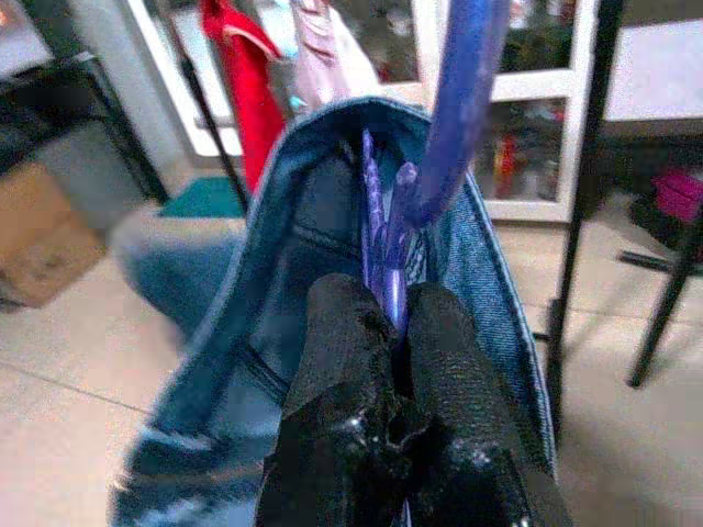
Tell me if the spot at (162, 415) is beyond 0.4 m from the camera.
no

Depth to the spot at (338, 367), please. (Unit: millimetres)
About 64 mm.

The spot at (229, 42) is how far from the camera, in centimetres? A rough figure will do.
It's about 68 cm away.

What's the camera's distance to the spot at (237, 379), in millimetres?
The depth is 201 mm.

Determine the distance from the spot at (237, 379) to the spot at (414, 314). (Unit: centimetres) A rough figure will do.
It's about 14 cm.

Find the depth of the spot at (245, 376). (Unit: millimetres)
Roughly 203 mm.

